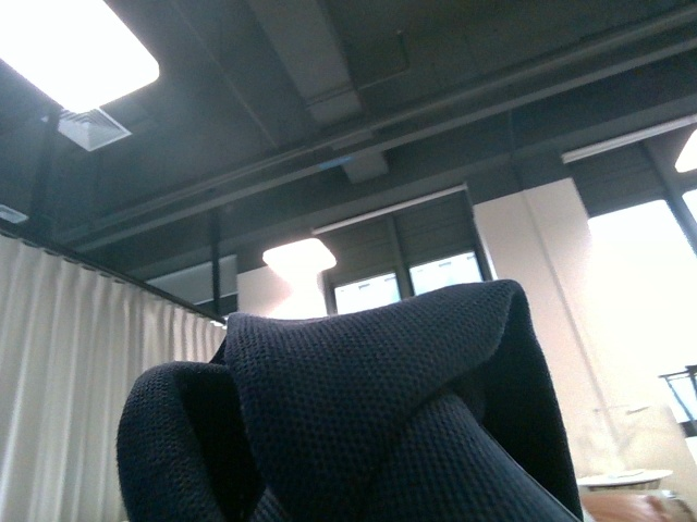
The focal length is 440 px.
What's the camera's distance to the spot at pixel [71, 337]?
[A] 0.30 meters
[B] 1.05 meters
[C] 0.56 meters
[D] 1.96 meters
=> D
Distance of the spot at pixel [318, 344] from the lens?
[A] 0.04 meters
[B] 0.06 meters
[C] 0.10 meters
=> B
Could you tell me how far apart the spot at pixel [411, 499] and the spot at pixel [104, 305] really are?
[A] 1.74 meters
[B] 2.47 meters
=> B
Tell me how far into the scene the spot at pixel [411, 499] sits, measured from the camera.
[A] 0.05 meters
[B] 0.10 meters
=> A
Please compute the straight-line distance between the spot at pixel [318, 344] and the spot at pixel [68, 349].
[A] 2.27 meters
[B] 1.05 meters
=> A
Compute the depth of the spot at pixel [104, 305] in camera coordinates.
[A] 2.18 meters
[B] 1.00 meters
=> A
Give an estimate of the distance between the spot at pixel [20, 282] and the spot at pixel [188, 489].
[A] 8.33 meters
[B] 16.10 meters
[C] 4.31 meters
[D] 2.23 meters
=> D
From the camera, how far is the spot at pixel [188, 489]?
[A] 0.04 meters
[B] 0.07 meters
=> B
